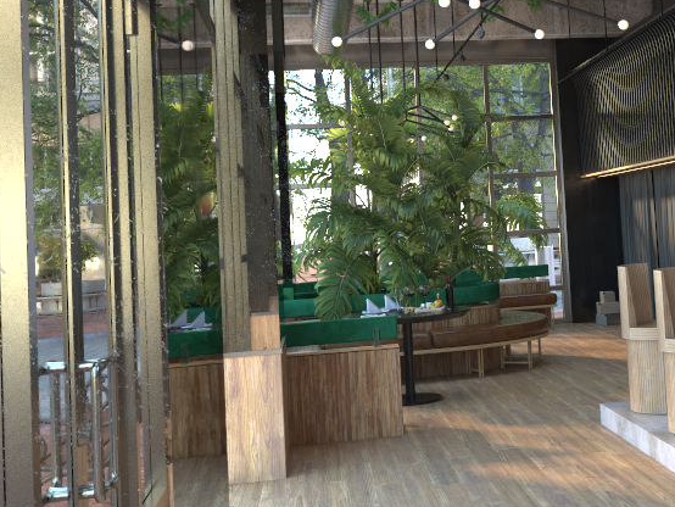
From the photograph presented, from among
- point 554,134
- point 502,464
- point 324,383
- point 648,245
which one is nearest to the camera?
point 502,464

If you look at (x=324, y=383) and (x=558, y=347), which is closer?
(x=324, y=383)

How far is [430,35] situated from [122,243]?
41.8ft

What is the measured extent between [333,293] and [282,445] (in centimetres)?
385

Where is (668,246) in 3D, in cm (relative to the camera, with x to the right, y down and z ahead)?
(398, -5, 1274)

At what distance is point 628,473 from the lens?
19.9 feet

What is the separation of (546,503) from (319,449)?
237 centimetres

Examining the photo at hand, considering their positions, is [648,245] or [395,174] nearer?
[395,174]

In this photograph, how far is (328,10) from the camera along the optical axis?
32.9ft

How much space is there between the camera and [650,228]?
44.0 ft

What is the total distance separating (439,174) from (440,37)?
4.77m

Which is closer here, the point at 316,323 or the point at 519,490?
the point at 519,490

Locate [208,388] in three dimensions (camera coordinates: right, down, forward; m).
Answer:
(-0.27, 0.29, 2.53)

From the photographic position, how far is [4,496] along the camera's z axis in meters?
1.90

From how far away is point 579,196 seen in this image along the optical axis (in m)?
14.9

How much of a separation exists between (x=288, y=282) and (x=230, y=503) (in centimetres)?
461

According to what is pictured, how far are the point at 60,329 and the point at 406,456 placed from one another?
5473mm

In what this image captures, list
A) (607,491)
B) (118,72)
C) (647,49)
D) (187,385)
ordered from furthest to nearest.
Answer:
(647,49)
(607,491)
(187,385)
(118,72)

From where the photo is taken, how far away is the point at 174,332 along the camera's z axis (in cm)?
199

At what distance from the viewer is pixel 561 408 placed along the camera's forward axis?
8334 mm

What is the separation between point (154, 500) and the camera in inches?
74.8

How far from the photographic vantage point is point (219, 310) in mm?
2871

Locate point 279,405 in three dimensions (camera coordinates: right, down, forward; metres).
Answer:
(-0.33, 0.91, 6.87)
